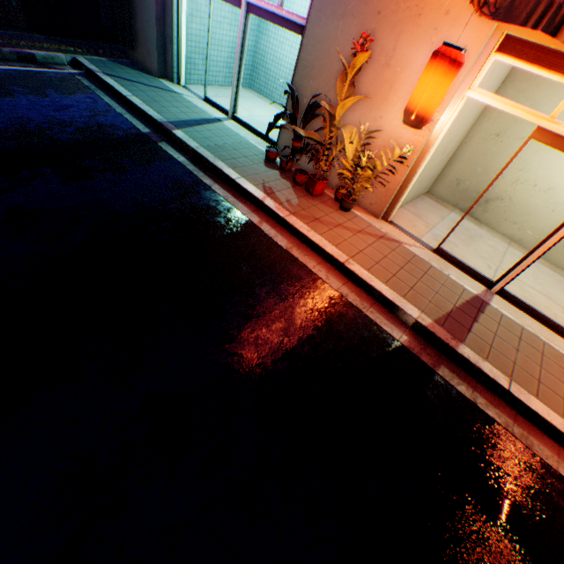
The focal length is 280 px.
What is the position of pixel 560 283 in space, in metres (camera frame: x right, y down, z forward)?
(6.16, 0.03, 6.23)

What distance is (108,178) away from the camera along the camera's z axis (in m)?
4.86

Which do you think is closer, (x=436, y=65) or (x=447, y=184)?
(x=436, y=65)

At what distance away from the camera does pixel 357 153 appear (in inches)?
225

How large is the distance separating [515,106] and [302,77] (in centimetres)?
384

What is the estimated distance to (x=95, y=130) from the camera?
19.2ft

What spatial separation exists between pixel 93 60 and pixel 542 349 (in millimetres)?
12675

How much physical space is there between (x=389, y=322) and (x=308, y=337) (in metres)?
1.39

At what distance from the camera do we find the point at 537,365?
4.15m

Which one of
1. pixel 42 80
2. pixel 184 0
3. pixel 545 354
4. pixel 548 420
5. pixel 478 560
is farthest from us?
pixel 184 0

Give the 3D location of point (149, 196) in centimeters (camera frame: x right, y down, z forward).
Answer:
(-227, -147, 482)

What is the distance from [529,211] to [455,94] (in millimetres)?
4048

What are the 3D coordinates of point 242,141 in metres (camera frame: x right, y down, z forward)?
(-0.97, -3.47, 6.96)

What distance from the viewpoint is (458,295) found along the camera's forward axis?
485 cm

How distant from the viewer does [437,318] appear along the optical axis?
428cm

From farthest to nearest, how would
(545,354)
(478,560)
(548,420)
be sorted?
(545,354) > (548,420) > (478,560)

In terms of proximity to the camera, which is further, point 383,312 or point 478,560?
point 383,312

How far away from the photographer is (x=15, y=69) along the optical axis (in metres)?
6.87

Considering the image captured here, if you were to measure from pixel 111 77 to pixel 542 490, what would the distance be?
11707 millimetres

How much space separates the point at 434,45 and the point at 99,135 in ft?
20.5

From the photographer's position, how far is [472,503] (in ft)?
9.19

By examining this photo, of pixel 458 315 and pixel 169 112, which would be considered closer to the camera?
pixel 458 315

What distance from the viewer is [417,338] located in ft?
13.6
